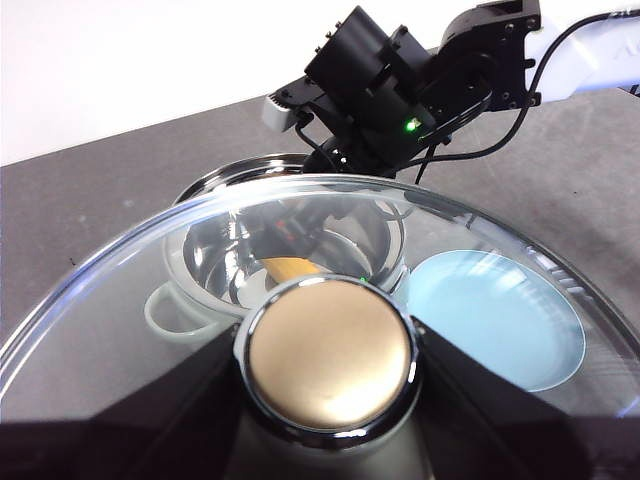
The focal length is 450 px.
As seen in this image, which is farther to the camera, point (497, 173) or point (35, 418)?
point (497, 173)

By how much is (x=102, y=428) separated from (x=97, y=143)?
85.3 centimetres

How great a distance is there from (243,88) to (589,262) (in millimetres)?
676

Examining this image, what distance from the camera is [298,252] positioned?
0.703ft

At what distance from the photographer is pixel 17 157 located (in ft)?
2.490

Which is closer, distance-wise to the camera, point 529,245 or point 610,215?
point 529,245

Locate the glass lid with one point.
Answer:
(130,291)

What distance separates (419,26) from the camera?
1.015 m

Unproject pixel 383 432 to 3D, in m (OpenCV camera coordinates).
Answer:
(0.011, 0.037, 0.087)

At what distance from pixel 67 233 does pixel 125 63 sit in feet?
1.020

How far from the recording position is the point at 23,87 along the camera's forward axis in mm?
701

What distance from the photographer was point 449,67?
326 millimetres

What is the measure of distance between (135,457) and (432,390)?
0.063 meters

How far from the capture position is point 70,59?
2.338ft

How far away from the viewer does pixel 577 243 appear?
0.617 m

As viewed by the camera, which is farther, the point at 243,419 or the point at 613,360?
the point at 613,360

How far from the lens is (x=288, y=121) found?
377 mm

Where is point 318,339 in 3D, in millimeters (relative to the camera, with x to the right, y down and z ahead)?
(-2, 21, 98)
